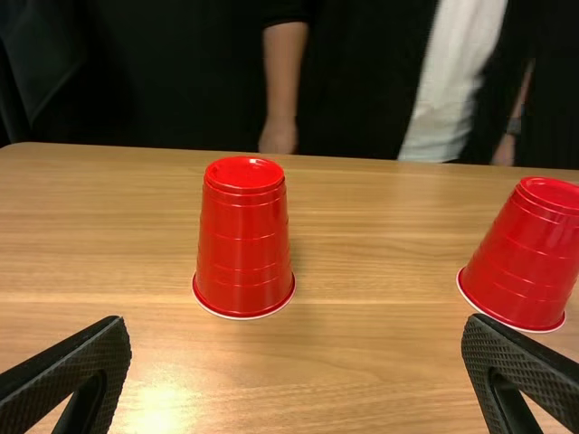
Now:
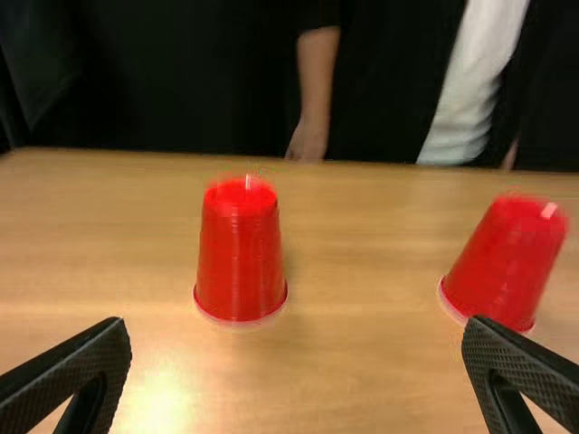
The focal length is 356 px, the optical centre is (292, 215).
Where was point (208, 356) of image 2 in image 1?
[209, 351]
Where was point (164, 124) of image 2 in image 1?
[166, 118]
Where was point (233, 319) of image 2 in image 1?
[237, 312]
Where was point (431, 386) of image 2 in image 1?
[453, 384]
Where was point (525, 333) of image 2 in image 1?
[551, 329]
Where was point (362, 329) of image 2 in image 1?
[376, 323]
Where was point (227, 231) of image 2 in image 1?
[230, 214]
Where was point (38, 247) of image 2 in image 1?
[32, 238]
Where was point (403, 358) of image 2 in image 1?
[421, 354]
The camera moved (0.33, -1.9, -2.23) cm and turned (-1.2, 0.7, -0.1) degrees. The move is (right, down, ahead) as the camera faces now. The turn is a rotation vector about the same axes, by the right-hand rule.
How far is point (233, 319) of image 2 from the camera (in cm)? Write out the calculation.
Match in image 1: (237, 312)
Lens distortion: small
Without the rotation = (237, 312) rotated by (1.2, -0.7, 0.1) degrees = (233, 304)
Disparity in y = 304 - 319 = -15 px
Pixels from centre = 304 - 215 = 89 px
Depth = (focal length * move down - pixels from centre * move ahead) / disparity = (356 * (-1.9) - 89 * (-2.23)) / (-15) = (-676.4 - (-198.47)) / (-15) = -477.93 / (-15) = 31.9 cm
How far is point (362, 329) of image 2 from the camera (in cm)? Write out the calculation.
Match in image 1: (376, 323)
Lens distortion: small
Without the rotation = (376, 323) rotated by (1.2, -0.7, 0.1) degrees = (371, 315)
Disparity in y = 315 - 329 = -14 px
Pixels from centre = 315 - 215 = 100 px
Depth = (focal length * move down - pixels from centre * move ahead) / disparity = (356 * (-1.9) - 100 * (-2.23)) / (-14) = (-676.4 - (-223)) / (-14) = -453.4 / (-14) = 32.4 cm
